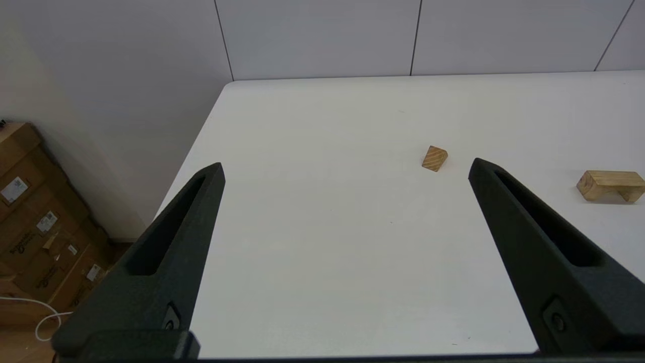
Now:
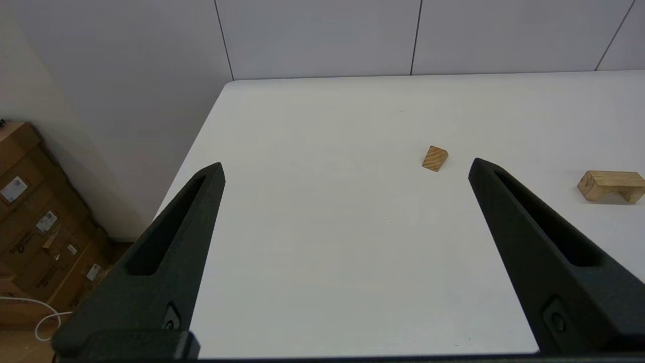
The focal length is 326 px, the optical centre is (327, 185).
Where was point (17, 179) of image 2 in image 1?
[17, 180]
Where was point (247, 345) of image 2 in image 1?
[247, 344]
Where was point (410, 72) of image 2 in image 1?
[410, 73]
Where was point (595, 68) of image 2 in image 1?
[595, 69]
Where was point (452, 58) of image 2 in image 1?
[452, 58]
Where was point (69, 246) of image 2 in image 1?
[70, 246]
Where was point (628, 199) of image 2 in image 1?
[627, 199]
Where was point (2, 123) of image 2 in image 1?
[2, 123]
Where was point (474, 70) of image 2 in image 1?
[474, 70]
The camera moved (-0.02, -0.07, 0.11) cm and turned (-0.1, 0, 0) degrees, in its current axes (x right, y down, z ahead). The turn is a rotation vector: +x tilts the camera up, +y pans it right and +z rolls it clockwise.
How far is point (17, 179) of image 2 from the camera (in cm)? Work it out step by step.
Match in image 1: (17, 180)
Lens distortion: small
With the camera's turn undone = (17, 180) rotated by (0.1, 0, 0) degrees = (17, 179)
Parallax in x = 17 − 17 = 0 px, too small to triangulate
Estimated depth ≈ 87.9 cm
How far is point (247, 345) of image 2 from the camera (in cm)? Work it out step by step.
Match in image 1: (247, 344)
Lens distortion: small
With the camera's turn undone = (247, 344) rotated by (0.1, 0, 0) degrees = (247, 343)
Parallax in y = 343 − 345 = -2 px, too small to triangulate
Estimated depth ≈ 30.5 cm
